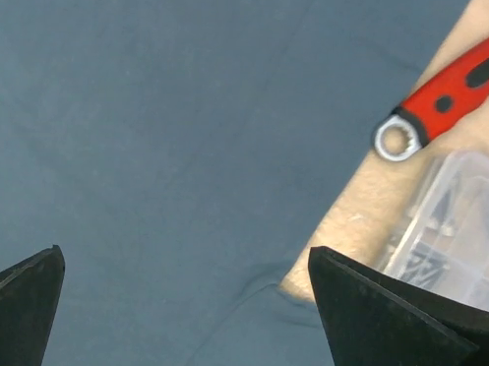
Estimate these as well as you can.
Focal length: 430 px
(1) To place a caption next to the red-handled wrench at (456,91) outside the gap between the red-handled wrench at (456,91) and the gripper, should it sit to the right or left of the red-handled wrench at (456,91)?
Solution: Right.
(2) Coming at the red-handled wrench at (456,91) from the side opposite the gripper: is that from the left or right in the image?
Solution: Right.
